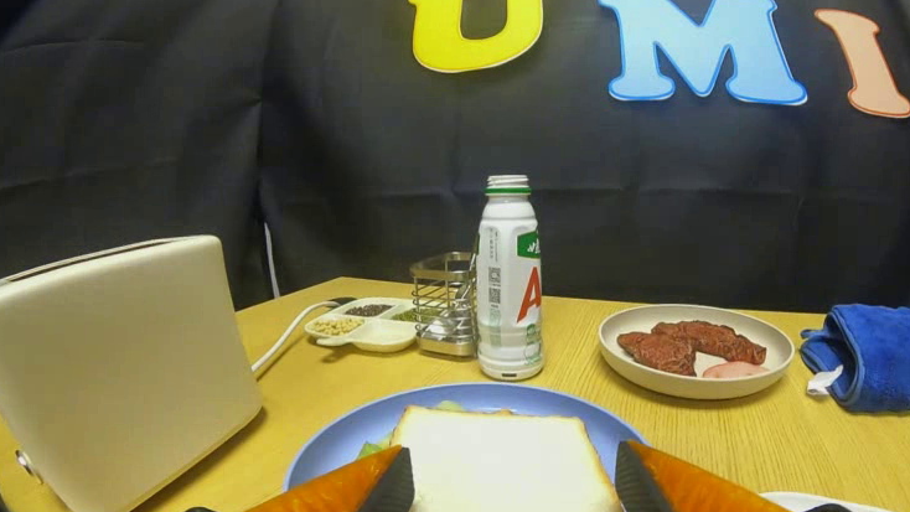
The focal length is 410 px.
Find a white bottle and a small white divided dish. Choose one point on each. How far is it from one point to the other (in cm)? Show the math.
White bottle: pixel (510, 282), depth ≈ 33.9 cm
Small white divided dish: pixel (360, 325), depth ≈ 47.1 cm
Gap across the image ≈ 19.4 cm
Depth gap = 47.1 - 33.9 = 13.2 cm
Straight-line distance = √(gap across the image² + depth gap²) = √(19.4² + 13.2²) = 23.5 cm
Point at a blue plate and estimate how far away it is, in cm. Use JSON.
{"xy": [327, 455], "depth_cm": 21.0}
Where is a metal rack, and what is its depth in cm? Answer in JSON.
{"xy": [444, 303], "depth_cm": 42.0}
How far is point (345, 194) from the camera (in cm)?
82.1
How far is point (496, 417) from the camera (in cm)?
20.3
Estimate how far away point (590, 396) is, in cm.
33.5
